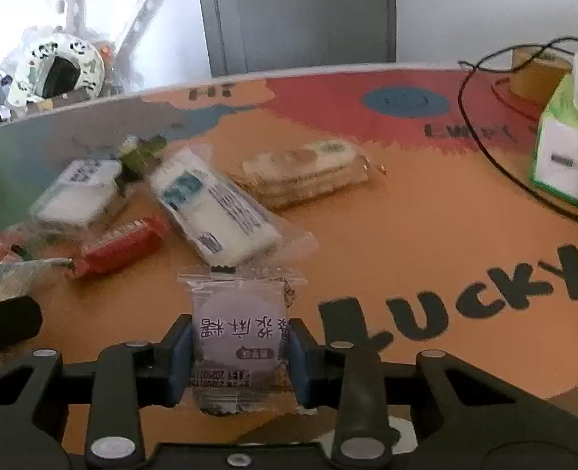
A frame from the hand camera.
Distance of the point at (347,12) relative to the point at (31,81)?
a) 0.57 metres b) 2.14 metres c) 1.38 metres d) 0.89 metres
c
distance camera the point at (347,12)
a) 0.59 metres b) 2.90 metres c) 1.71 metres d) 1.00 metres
c
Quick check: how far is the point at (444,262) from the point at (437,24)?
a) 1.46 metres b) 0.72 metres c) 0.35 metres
a
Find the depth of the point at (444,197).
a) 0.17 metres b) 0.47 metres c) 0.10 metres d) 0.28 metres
d
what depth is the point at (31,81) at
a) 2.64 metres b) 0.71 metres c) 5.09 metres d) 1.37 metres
d
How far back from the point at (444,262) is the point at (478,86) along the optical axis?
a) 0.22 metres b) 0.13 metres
a
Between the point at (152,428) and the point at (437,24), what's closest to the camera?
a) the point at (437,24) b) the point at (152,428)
b
